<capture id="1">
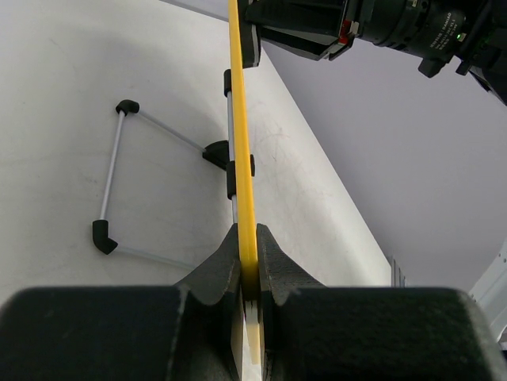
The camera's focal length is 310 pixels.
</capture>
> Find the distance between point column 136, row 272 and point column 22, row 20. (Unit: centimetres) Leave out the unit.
23.4
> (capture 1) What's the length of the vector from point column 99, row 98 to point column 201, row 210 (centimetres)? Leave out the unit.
14.5
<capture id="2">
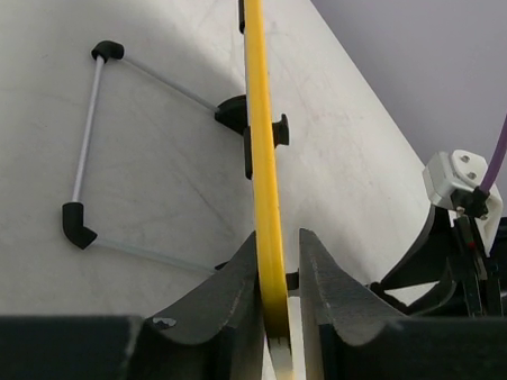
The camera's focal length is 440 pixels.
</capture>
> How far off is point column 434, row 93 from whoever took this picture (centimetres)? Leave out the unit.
75.4
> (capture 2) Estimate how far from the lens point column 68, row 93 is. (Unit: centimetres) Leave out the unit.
28.6
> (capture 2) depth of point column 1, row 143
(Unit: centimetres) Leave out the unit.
24.1
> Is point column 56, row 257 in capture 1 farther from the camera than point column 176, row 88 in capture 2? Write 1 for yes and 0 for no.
0
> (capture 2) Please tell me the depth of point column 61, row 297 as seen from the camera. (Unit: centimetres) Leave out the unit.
22.6
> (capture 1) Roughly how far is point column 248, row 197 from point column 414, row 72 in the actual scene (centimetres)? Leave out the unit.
73.6
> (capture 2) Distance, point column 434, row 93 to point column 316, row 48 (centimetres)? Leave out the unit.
25.9
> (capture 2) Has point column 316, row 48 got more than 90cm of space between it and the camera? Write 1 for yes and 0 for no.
0
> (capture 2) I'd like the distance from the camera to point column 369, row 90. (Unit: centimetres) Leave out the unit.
72.9
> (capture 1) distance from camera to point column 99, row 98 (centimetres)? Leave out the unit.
29.0
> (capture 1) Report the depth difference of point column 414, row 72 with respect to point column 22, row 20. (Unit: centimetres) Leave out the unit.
43.3
